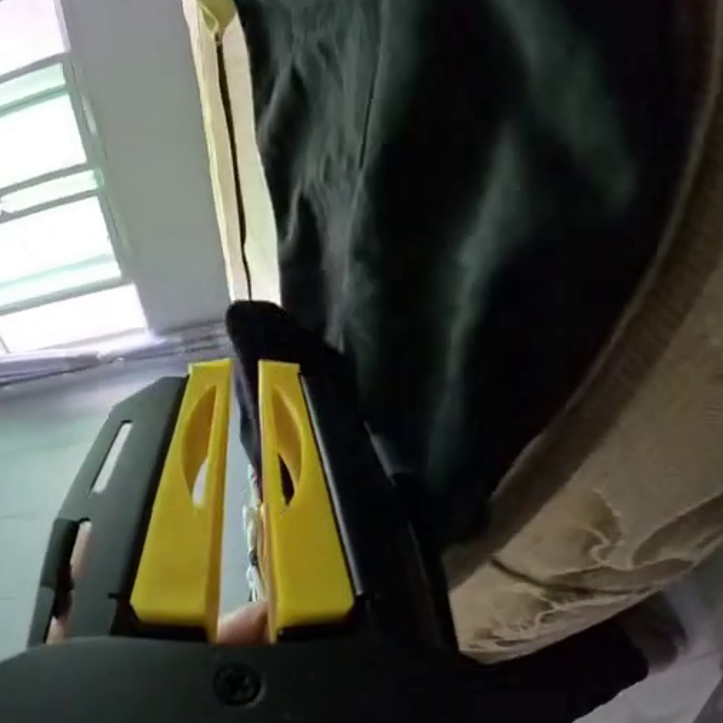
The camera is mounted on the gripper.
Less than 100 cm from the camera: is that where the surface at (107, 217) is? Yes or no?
No.
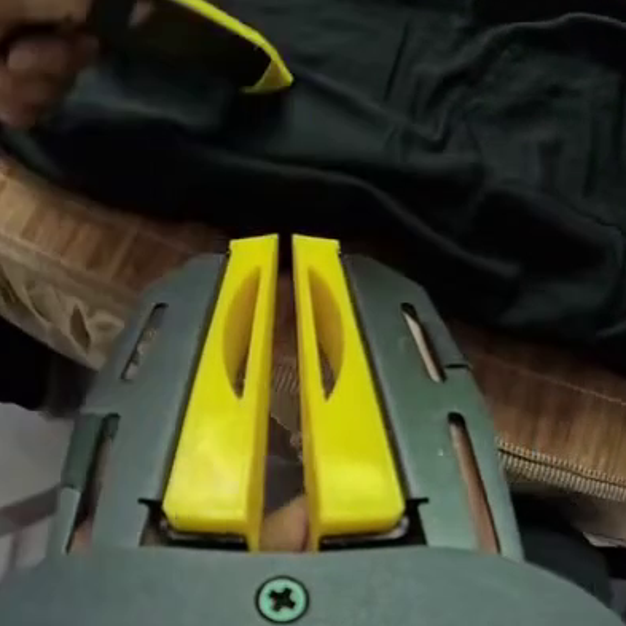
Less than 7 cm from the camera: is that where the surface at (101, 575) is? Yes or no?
Yes.
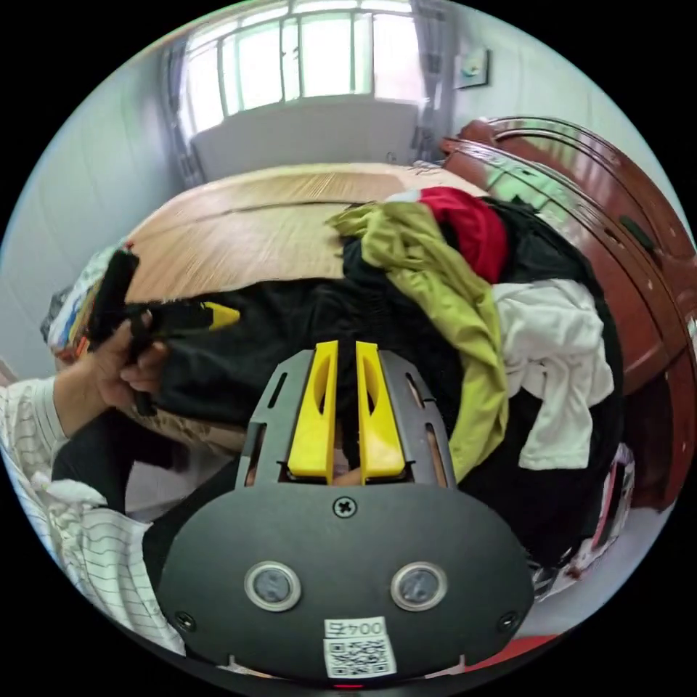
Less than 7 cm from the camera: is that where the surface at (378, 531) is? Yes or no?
Yes.
